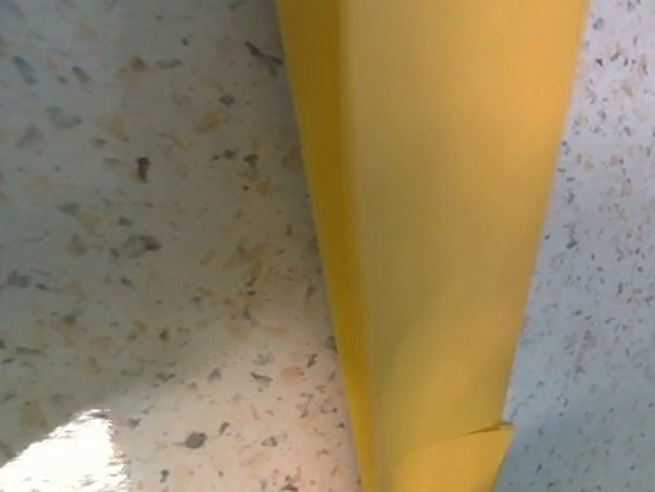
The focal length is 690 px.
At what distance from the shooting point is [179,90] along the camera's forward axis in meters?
0.107

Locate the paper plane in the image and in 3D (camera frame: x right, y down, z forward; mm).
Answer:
(431,209), at (20, -7, 132)

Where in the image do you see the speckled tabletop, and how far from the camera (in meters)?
(37,209), 0.101 meters

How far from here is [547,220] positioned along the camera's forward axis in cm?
15.6

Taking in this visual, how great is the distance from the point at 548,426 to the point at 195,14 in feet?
0.432

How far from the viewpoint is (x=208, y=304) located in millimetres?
117

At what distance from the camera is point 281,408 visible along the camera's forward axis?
0.129m

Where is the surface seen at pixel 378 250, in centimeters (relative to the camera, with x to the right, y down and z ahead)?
(1.0, 0.1, 12.7)

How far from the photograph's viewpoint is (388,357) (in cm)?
13.3

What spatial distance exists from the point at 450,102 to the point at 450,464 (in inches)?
3.15

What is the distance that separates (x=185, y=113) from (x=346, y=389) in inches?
2.39

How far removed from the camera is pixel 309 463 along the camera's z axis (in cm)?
13.5

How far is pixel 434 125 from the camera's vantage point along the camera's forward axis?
128mm

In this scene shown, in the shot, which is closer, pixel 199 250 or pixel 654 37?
pixel 199 250

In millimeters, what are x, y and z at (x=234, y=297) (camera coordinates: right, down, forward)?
(-16, 9, 119)

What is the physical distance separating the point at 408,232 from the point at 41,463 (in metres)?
0.073

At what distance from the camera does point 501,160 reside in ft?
0.461

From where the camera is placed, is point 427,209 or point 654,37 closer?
point 427,209

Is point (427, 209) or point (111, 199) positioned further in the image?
point (427, 209)
